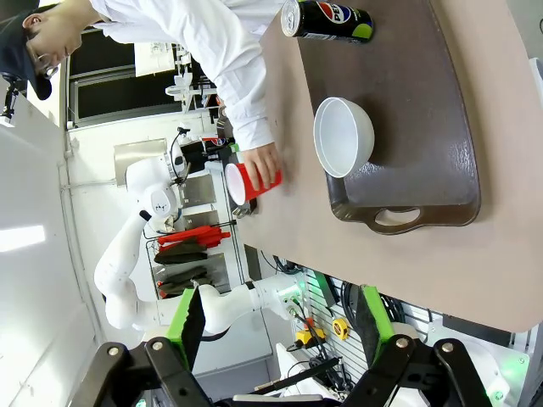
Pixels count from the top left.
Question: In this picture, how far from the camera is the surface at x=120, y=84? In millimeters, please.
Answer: 4127

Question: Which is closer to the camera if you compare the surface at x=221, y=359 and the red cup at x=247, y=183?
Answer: red cup at x=247, y=183

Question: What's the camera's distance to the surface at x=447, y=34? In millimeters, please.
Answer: 257

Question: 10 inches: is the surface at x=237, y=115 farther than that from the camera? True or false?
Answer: True

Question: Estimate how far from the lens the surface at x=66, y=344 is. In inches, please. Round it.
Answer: 115

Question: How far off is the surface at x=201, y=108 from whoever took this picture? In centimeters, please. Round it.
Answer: 368

